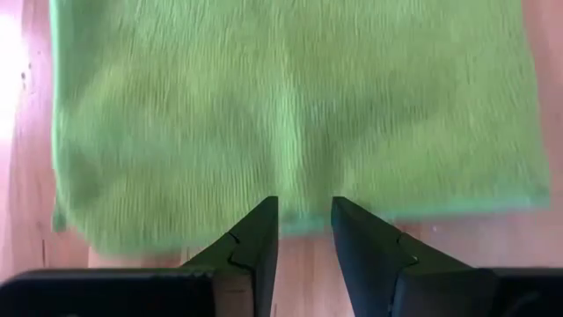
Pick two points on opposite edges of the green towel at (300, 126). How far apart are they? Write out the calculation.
Real span ≈ 20.0 cm
Edge pixels: (53, 126), (537, 126)
Span in the image = 537 - 53 = 484 px
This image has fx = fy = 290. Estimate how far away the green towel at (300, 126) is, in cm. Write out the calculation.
Distance from the camera = focal length · real span / span in the image = 290 · 20.0 / 484 = 12.0 cm
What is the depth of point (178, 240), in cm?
11.6
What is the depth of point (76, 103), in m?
0.126
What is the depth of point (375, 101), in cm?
11.4
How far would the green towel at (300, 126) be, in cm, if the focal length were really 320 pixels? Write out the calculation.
Distance from the camera = focal length · real span / span in the image = 320 · 20.0 / 484 = 13.2 cm
